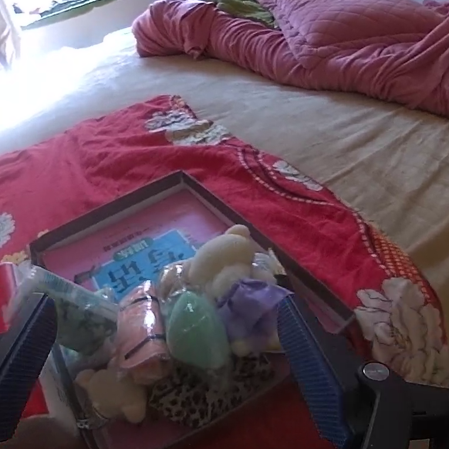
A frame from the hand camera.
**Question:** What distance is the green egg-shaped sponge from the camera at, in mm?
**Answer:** Roughly 224 millimeters

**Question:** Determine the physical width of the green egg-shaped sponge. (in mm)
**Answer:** Roughly 39 millimeters

